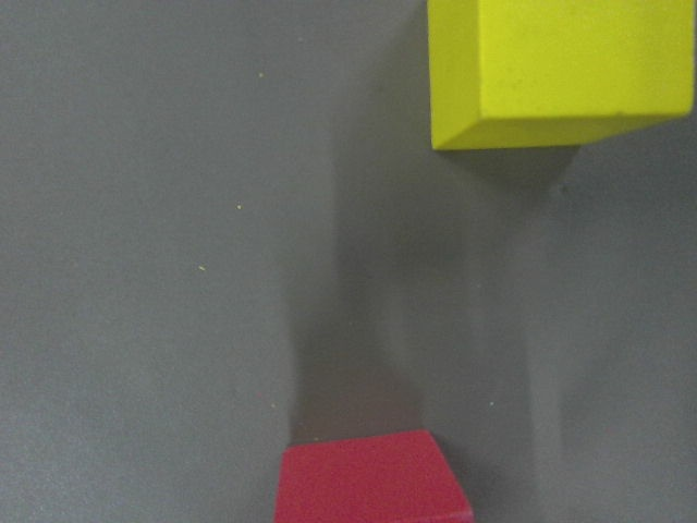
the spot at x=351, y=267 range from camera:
16.8 cm
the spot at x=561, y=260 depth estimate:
17.1 cm
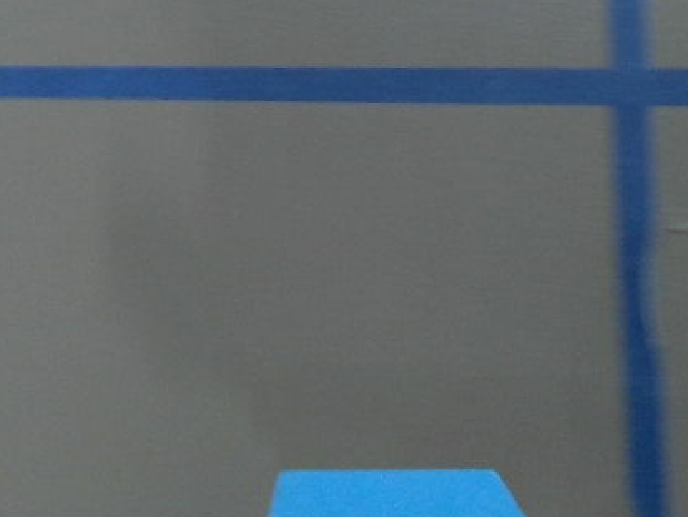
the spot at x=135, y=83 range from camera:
23.1 cm
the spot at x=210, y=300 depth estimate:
23.0 cm
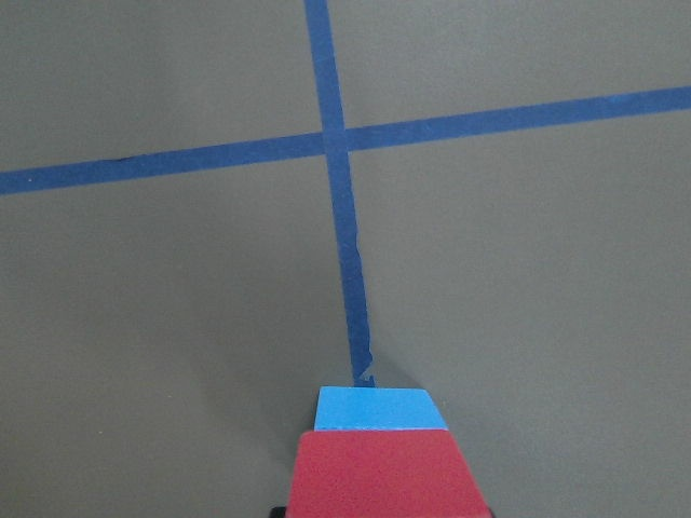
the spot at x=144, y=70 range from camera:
22.2 cm
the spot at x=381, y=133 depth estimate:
22.3 cm
